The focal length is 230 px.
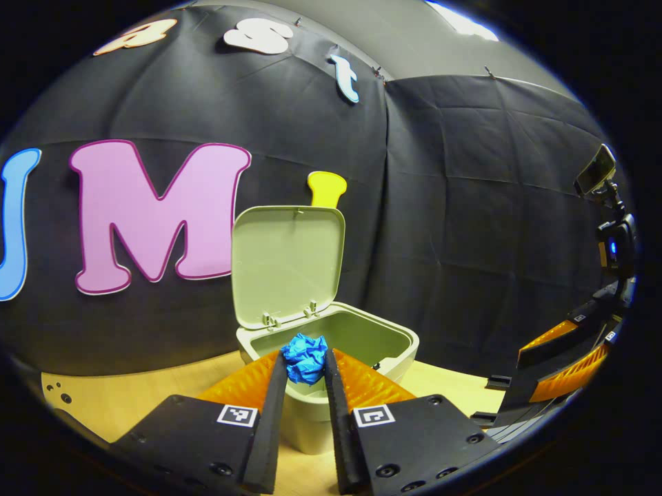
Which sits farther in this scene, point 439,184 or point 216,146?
point 439,184

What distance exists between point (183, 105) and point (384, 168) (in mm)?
762

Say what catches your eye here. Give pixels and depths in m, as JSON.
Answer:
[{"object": "bin", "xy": [372, 341], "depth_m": 0.314}, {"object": "blue crumpled paper", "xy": [303, 358], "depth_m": 0.126}]

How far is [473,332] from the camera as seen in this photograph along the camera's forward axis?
26.39 inches

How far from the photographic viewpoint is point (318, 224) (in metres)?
0.362

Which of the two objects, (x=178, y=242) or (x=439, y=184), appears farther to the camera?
(x=439, y=184)

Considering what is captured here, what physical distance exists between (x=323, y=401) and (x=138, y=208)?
419mm

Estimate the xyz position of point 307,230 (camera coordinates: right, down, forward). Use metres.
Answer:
(-0.036, -0.032, 0.349)

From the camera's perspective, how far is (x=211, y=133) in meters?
0.342

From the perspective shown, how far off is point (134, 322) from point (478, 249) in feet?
3.402

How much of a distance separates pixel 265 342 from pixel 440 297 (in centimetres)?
71.3

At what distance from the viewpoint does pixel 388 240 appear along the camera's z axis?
89.0 centimetres

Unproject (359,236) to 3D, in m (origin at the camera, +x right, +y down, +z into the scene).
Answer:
(0.104, -0.047, 0.792)

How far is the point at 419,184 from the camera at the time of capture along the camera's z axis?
2.704 feet

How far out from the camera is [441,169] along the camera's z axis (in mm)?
770

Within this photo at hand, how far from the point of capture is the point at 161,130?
0.855 ft

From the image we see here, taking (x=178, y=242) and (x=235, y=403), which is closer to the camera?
(x=235, y=403)

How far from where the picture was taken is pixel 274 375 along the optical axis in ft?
0.320
